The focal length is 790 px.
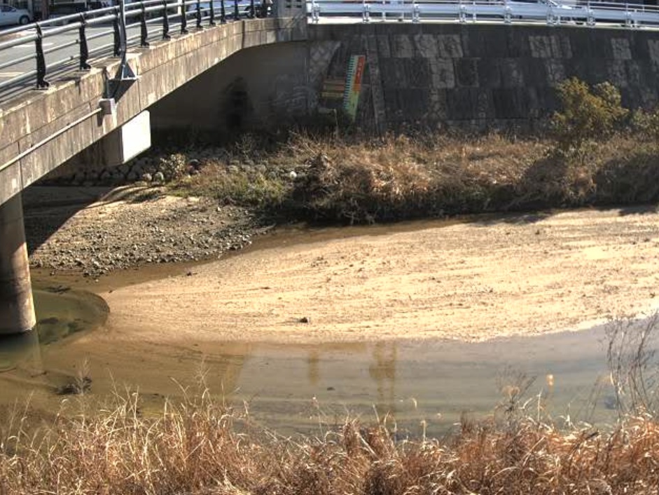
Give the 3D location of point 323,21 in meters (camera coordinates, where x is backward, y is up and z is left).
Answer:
(-26.28, 7.49, 0.19)

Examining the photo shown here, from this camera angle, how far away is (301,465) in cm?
615

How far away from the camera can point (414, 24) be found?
2705 centimetres

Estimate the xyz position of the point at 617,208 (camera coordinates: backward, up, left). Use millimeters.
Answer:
(-21752, 1065, -7889)

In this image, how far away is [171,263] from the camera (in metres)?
18.2

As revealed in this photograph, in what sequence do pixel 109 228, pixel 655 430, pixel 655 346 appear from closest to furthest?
pixel 655 430 < pixel 655 346 < pixel 109 228

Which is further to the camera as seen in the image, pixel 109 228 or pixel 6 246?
pixel 109 228

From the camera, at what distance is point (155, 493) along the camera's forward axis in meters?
5.98

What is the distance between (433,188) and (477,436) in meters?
15.2

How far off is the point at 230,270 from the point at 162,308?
2554 mm

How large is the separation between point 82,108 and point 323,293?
622 centimetres

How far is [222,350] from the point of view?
1307 cm

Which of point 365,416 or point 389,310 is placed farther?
point 389,310

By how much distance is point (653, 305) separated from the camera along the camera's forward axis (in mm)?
14630

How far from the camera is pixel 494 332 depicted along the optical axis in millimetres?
13483

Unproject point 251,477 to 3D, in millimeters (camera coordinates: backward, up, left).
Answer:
(-6151, -1785, 603)

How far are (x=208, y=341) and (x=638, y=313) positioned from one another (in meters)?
7.67

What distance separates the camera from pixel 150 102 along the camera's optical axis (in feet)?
48.2

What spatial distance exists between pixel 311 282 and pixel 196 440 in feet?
32.4

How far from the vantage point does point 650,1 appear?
5089cm

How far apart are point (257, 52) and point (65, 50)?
363 inches

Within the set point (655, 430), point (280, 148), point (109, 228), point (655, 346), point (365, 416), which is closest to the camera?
point (655, 430)

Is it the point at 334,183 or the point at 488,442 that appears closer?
the point at 488,442
